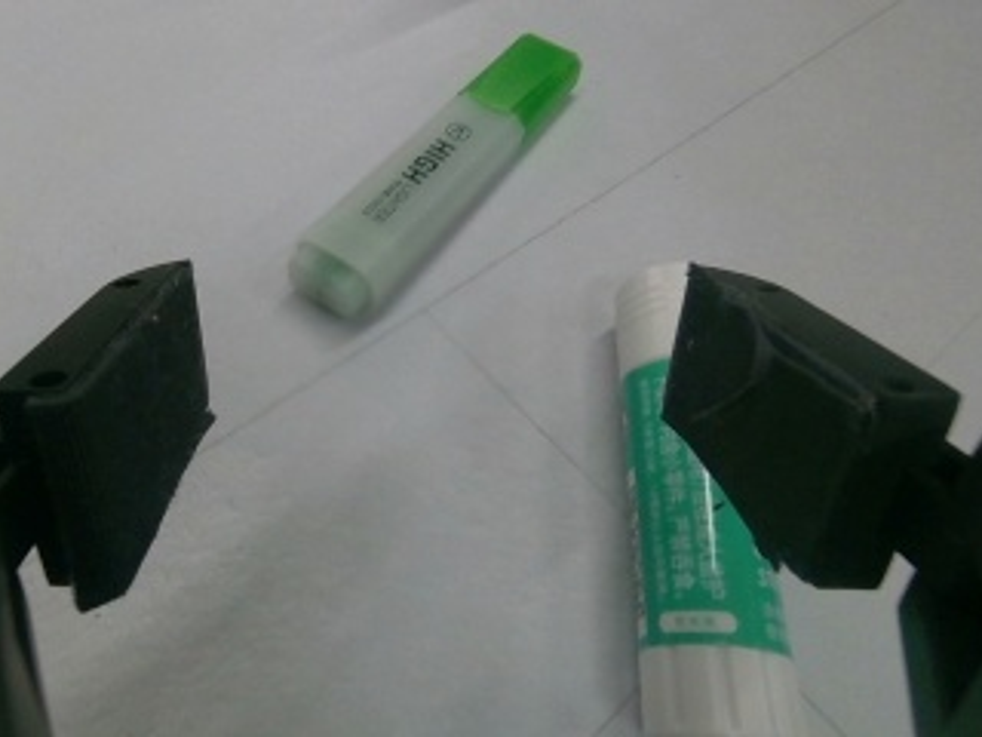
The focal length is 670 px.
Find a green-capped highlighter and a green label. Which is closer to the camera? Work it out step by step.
Green-capped highlighter: at (372, 237), depth ≈ 16.2 cm
Green label: at (707, 578), depth ≈ 11.5 cm
Compare the depths: 11.5 < 16.2
Answer: green label
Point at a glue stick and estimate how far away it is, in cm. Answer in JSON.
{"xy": [716, 667], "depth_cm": 10.8}
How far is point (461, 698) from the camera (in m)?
0.12
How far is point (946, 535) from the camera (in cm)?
6.6
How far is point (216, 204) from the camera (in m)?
0.18
